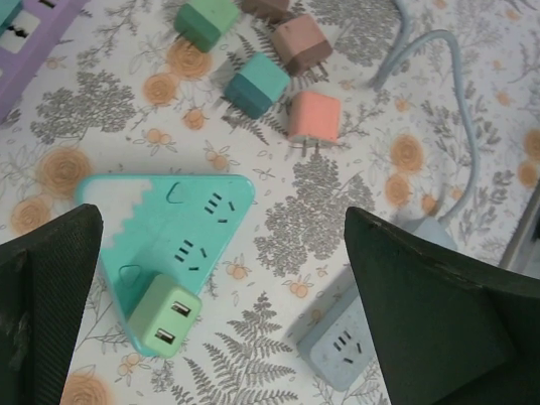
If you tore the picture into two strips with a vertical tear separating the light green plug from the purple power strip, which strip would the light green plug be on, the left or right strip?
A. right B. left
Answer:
A.
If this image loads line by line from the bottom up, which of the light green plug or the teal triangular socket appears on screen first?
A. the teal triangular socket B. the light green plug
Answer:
B.
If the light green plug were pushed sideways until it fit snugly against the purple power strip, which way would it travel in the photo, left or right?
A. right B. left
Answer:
B.
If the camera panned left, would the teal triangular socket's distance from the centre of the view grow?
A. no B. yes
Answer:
A.
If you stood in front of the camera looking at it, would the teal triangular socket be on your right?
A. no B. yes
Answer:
B.
